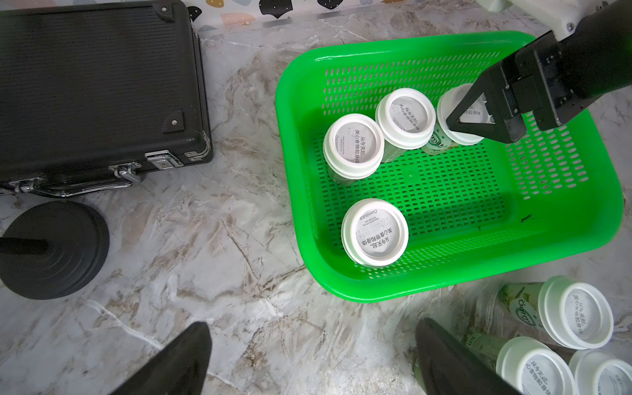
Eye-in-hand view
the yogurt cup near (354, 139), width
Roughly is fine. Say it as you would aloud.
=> seven centimetres
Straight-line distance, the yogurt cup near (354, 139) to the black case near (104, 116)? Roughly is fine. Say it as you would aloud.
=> twenty-nine centimetres
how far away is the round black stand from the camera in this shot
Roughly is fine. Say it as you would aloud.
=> twenty-six centimetres
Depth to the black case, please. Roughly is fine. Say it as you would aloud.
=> twenty-six centimetres
